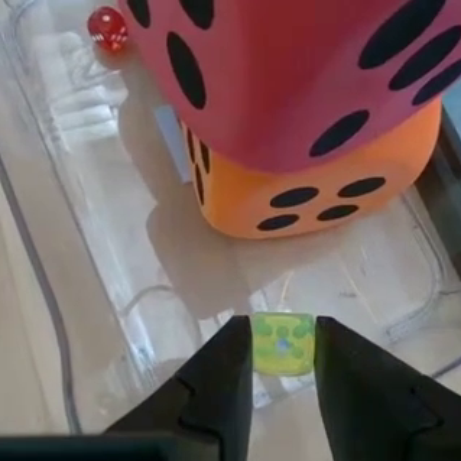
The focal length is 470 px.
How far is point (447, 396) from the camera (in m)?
0.068
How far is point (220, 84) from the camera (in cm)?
10.0
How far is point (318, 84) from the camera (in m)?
0.090
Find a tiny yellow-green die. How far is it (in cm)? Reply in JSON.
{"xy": [281, 344], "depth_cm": 10.8}
